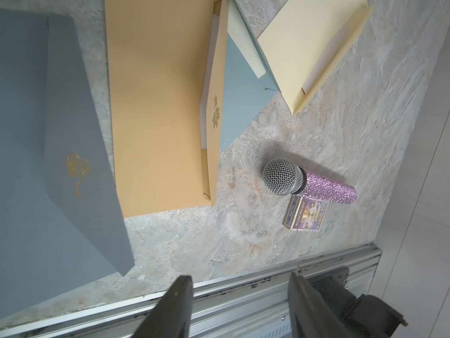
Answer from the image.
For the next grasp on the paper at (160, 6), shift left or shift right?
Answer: Left
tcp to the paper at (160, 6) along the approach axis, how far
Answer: 0.161 meters
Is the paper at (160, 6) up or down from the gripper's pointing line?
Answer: Up
